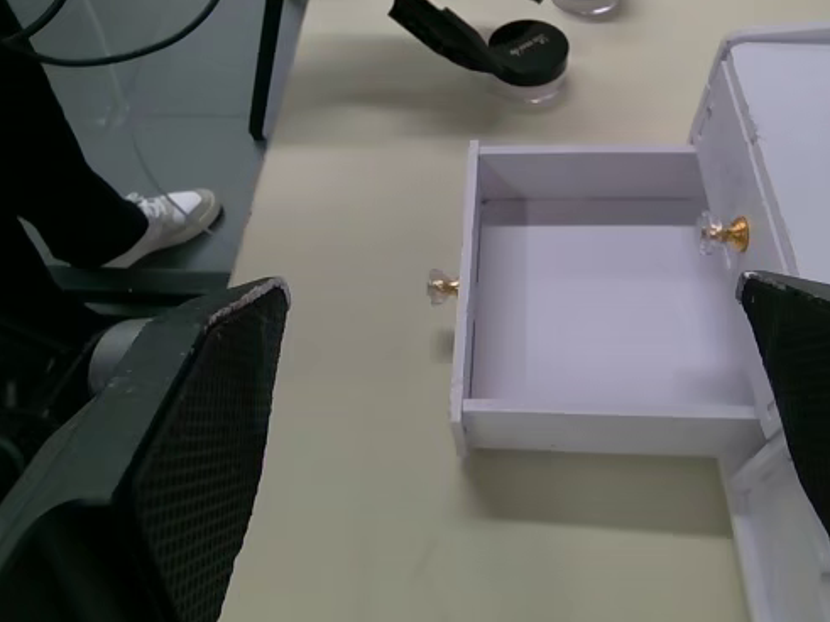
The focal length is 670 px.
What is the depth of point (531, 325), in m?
0.327
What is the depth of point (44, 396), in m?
0.400
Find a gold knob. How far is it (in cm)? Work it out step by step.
Pixel: (736, 234)
Edges: (702, 234), (749, 234)
Apparent size = 749 − 702 = 47 px
True size ≈ 1.7 cm
Depth = focal length × true size / apparent size = 670 × 1.7 / 47 = 24.2 cm
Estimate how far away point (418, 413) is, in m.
0.315
